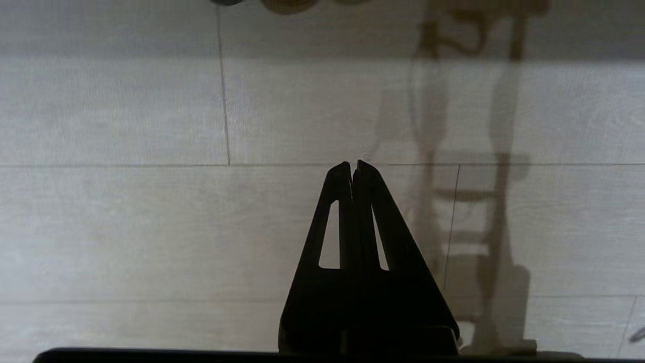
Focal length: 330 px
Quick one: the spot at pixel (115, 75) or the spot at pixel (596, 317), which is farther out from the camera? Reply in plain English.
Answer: The spot at pixel (596, 317) is further away.
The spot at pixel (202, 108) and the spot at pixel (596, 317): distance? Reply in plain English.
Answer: I get 627 mm.
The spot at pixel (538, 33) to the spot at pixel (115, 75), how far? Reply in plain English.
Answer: Looks like 490 mm.
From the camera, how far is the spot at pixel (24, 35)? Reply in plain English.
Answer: 361 mm from the camera.
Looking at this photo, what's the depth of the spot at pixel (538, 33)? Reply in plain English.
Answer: Somewhere near 374 mm.
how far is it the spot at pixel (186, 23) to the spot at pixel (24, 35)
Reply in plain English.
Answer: Straight line: 180 mm.
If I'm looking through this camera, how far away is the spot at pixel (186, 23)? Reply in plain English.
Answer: The depth is 362 mm.
